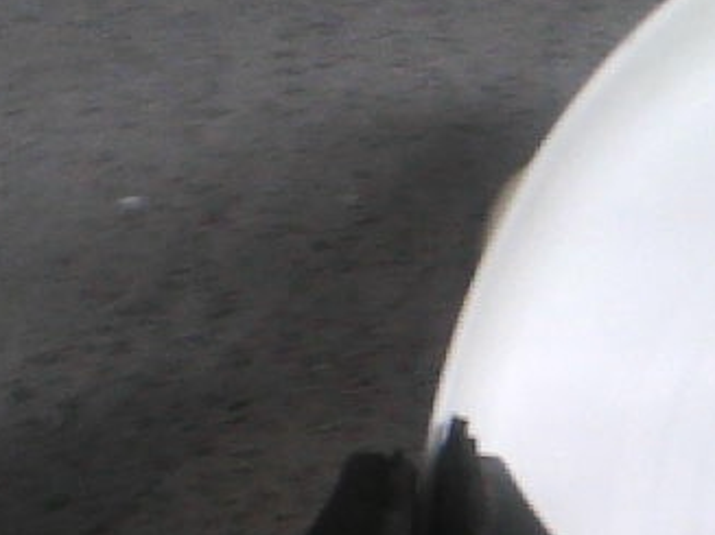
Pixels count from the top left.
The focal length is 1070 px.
From the camera's point of view, is the point at (1,381) or the point at (276,173) farther away?
the point at (276,173)
Find out if the point at (202,448) is farther than 50 centimetres from the camera
(yes/no)
no
Is distance camera to the point at (471,81) smaller than 16 centimetres? (yes/no)
no
Next: depth of the point at (388,295) minus depth of the point at (31,533).
approximately 5.0 centimetres
Work out how far the point at (138,409) is from the camera's viewpoint.
approximately 25.3 centimetres
How distant is the point at (471,81) from the point at (388,295)?
approximately 7.8 centimetres
